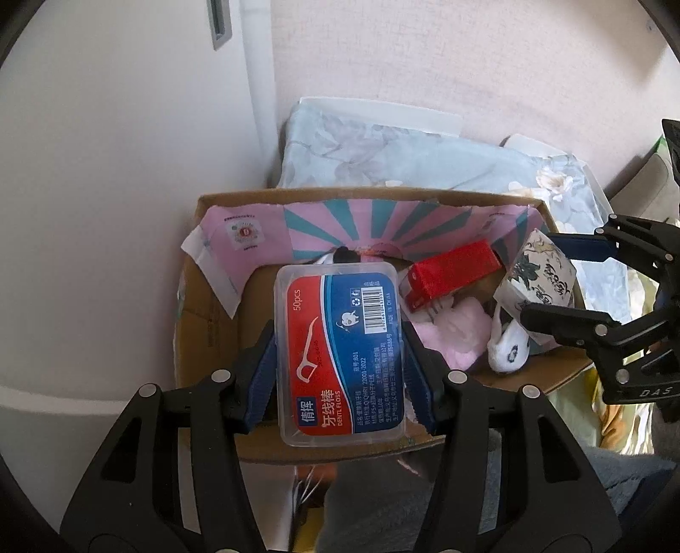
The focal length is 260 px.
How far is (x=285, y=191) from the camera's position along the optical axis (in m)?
0.182

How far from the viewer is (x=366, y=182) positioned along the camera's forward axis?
1.031ft

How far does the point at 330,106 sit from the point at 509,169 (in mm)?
321

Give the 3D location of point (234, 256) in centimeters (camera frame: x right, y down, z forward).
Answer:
(-9.2, -1.6, 21.9)

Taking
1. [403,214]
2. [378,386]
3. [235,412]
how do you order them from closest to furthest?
[235,412], [378,386], [403,214]

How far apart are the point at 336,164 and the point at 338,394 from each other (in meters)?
0.294

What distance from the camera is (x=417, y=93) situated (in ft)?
1.016

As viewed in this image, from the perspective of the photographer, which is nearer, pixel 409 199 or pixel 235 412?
pixel 235 412

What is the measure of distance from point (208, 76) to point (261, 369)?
0.237 metres

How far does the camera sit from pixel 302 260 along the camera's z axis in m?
0.260

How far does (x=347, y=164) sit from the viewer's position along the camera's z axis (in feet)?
1.064

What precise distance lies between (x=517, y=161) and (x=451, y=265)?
355 millimetres

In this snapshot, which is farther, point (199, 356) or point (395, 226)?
point (395, 226)

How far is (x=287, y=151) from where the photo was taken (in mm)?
289

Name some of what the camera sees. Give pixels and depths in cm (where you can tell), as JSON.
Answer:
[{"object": "tissue pack", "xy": [536, 277]}, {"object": "clear dental floss box", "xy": [338, 353]}, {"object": "open cardboard box", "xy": [213, 298], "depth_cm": 18.9}, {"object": "red packet", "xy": [451, 272], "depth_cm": 21.2}]

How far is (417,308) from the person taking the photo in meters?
0.227

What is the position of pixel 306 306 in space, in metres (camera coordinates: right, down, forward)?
(-0.013, 0.014, 0.109)

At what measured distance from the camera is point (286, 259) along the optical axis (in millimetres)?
256
